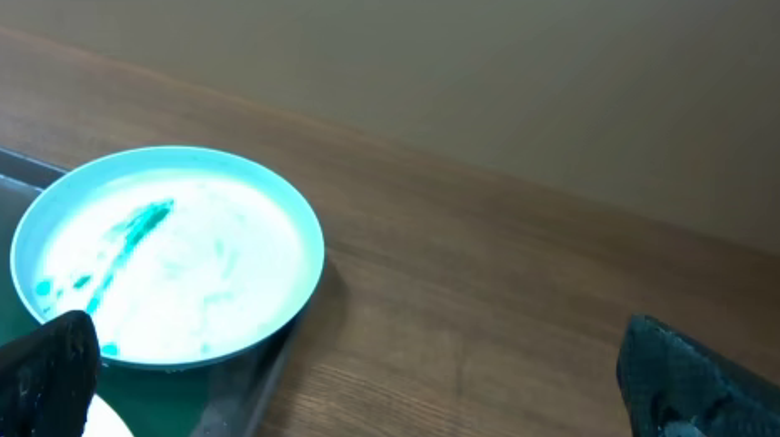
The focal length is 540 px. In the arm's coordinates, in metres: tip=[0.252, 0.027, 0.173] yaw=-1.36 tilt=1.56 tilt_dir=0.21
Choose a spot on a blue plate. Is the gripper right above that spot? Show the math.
Blue plate: at (171, 256)
Going straight down, the gripper lands: below the picture
Gap right in the picture: about -0.081 m
Gap up in the picture: about 0.210 m
Picture right, in the arm's axes = (cos(yaw), sin(yaw)) = (cos(-1.36), sin(-1.36)) = (0.209, -0.978)
Picture up, in the arm's axes = (-sin(yaw), cos(yaw)) = (0.978, 0.209)
Move = gap right * picture right + gap up * picture up = -0.081 * (0.209, -0.978) + 0.210 * (0.978, 0.209) = (0.188, 0.123) m
New position = tip + move = (0.252, 0.027) + (0.188, 0.123) = (0.440, 0.150) m
Length of the move = sqrt(0.188^2 + 0.123^2) = 0.225 m
Lined up (within 0.02 m)? 0.225 >= 0.02, so no
